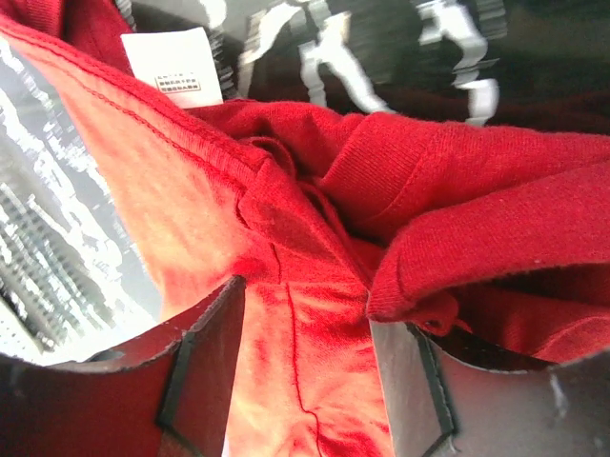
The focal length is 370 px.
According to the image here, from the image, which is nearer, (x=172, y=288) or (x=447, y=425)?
(x=447, y=425)

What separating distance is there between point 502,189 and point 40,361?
0.62m

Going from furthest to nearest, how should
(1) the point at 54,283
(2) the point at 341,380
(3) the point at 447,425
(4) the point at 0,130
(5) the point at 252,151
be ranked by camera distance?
(1) the point at 54,283 > (4) the point at 0,130 > (2) the point at 341,380 > (5) the point at 252,151 > (3) the point at 447,425

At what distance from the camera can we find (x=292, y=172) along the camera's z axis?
0.393 ft

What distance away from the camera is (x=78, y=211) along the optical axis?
9.66 inches

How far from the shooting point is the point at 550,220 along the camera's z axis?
75 millimetres

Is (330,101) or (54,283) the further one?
(54,283)

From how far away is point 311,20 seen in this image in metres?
0.11

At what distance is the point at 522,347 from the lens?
0.11 meters

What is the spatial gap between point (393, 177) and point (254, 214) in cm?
4.5

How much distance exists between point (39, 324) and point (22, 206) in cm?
23.7

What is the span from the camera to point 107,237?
24.5cm

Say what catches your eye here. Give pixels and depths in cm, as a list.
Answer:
- white label [173, 69]: 13.4 cm

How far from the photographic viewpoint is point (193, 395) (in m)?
0.08

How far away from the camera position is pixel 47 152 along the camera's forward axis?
0.735 feet

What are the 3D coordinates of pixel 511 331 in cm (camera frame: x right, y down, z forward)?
(5.9, 2.9, 10.7)

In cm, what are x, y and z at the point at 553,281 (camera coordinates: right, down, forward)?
(6.9, 1.4, 10.4)

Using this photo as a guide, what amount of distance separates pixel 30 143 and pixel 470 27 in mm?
252
